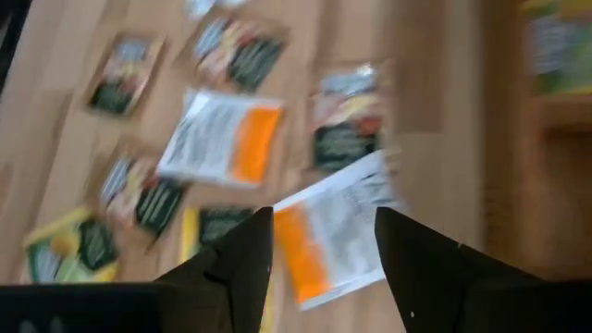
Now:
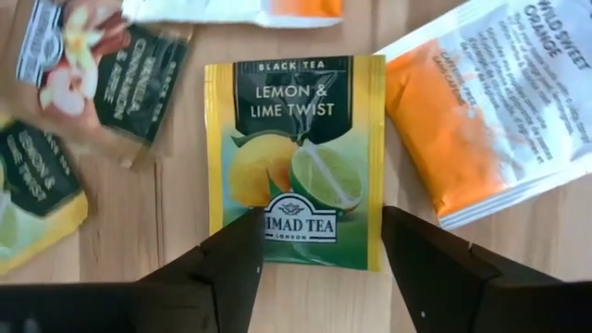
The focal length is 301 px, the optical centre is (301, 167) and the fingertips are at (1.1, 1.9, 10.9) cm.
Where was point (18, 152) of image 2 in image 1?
[89, 235]
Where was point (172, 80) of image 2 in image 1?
[174, 206]
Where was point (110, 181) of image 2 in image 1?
[132, 258]
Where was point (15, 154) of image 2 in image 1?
[87, 236]
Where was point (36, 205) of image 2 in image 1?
[92, 265]
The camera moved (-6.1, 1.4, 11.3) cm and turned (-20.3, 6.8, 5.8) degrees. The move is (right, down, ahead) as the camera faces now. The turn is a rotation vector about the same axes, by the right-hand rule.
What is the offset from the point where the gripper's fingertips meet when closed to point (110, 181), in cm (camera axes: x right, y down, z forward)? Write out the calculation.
Same point in image 1: (132, 258)
Lens distortion: too large to triangulate
Depth by eye ≈ 9.9 cm
Right of the camera = (x - centre x) * depth / focal length = (110 - 301) * 9.9 / 301 = -6.3 cm
Down from the camera = (y - centre y) * depth / focal length = (181 - 167) * 9.9 / 301 = 0.5 cm
Offset = (right, down, depth) - fingertips = (-6.3, 0.5, 9.9) - (1.1, 1.9, 10.9) = (-7.4, -1.4, -1.0) cm
Between the fingers? no
